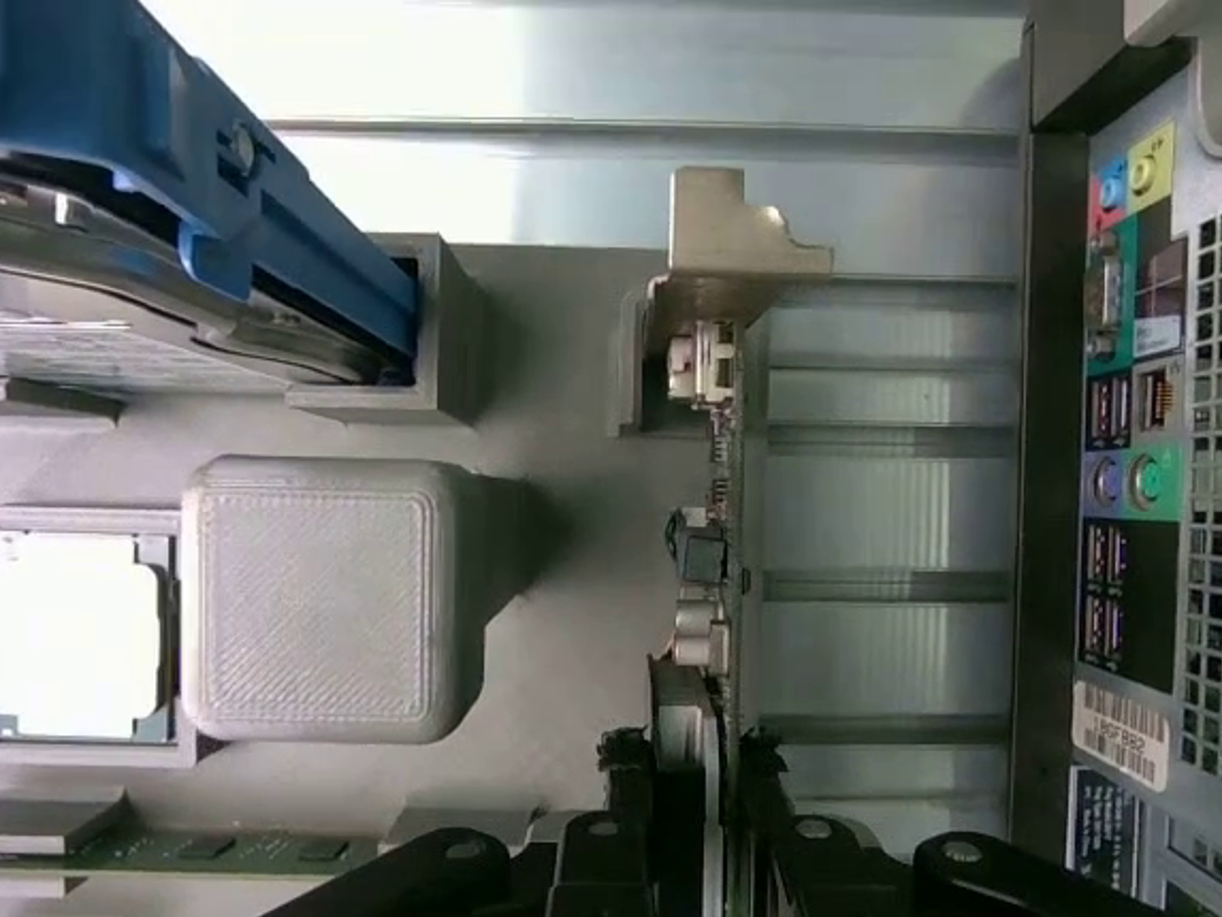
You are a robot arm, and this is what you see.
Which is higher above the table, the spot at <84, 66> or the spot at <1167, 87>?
the spot at <84, 66>

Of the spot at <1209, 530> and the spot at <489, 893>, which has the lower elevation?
the spot at <1209, 530>

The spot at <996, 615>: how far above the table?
0mm

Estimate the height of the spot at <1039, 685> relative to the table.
16mm

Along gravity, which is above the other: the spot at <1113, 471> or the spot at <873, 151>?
the spot at <1113, 471>

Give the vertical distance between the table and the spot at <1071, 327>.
18mm

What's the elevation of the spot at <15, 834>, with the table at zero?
22mm

